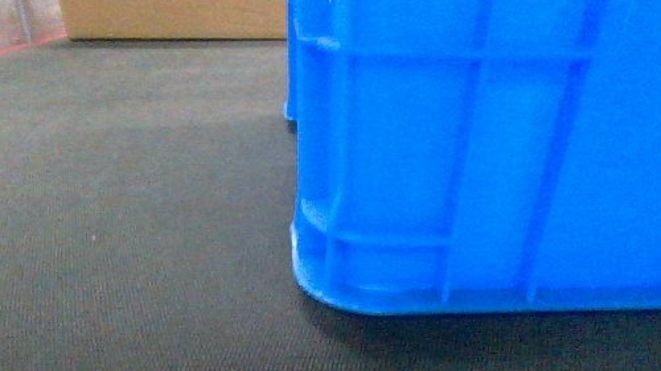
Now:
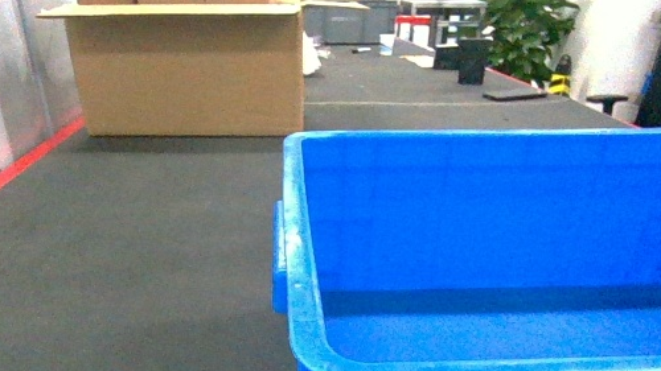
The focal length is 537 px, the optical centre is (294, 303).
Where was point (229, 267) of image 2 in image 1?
[214, 100]
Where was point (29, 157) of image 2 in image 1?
out of view
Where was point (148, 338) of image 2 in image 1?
[111, 136]
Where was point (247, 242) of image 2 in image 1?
[237, 89]
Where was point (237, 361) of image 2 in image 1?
[219, 147]
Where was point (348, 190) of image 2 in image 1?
out of view
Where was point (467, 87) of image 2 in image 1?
hidden
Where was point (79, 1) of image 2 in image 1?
out of view
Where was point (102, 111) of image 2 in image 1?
[82, 7]
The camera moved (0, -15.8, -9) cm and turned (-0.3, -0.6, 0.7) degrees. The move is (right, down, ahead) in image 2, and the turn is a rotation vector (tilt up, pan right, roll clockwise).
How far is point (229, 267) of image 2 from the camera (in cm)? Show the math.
In image 1: (214, 100)
Lens distortion: small
Without the rotation = (214, 100) rotated by (0.3, 0.6, -0.7) degrees = (217, 98)
Disparity in y = 98 − 267 = -169 px
Pixels from centre = 98 − 303 = -205 px
Depth = (focal length × move down − pixels from centre × move ahead) ÷ disparity = (537 × (-15.8) − (-205) × (-9)) ÷ (-169) = (-8484.6 − 1845) ÷ (-169) = -10329.6 ÷ (-169) = 61.1 cm
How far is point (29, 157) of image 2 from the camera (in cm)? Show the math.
In image 1: out of view, so can't triangulate
Estimated depth ≈ 100.4 cm
